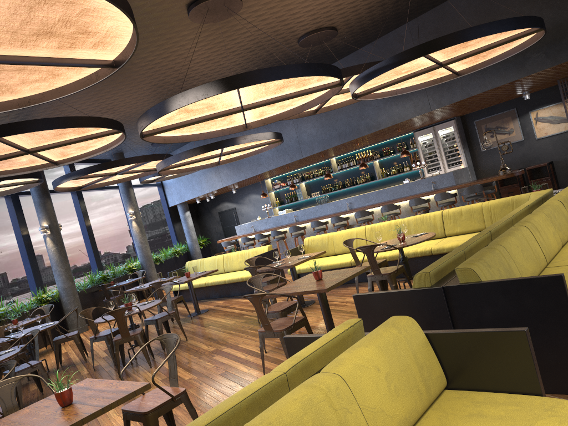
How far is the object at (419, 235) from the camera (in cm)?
697.6
